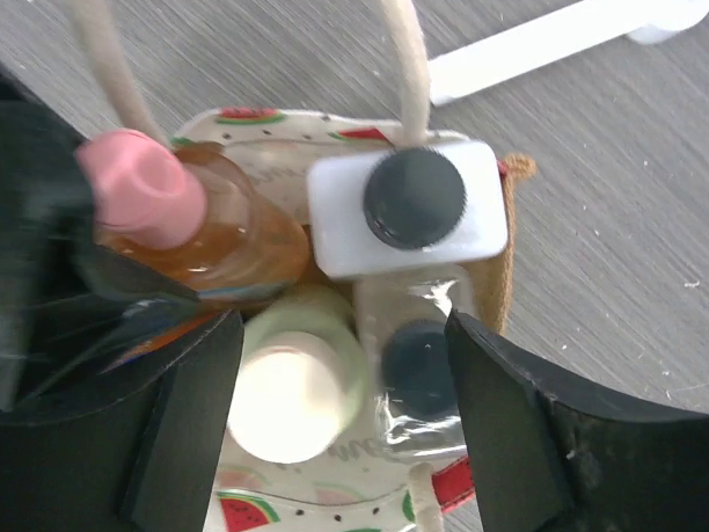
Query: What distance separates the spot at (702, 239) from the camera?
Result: 351 mm.
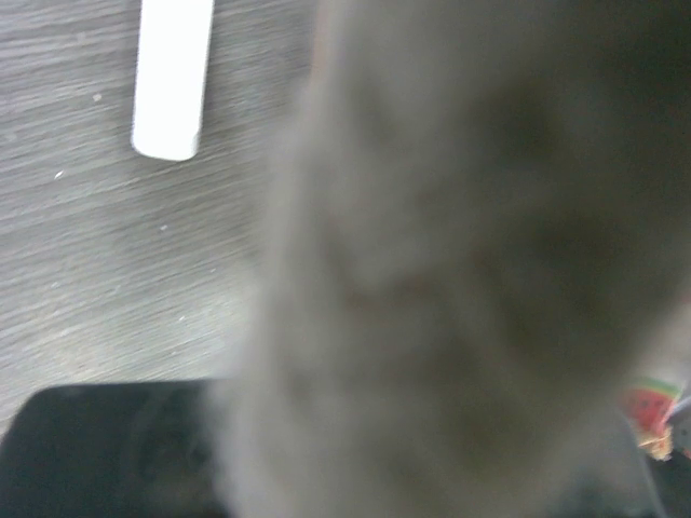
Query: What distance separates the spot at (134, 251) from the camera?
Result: 226 mm.
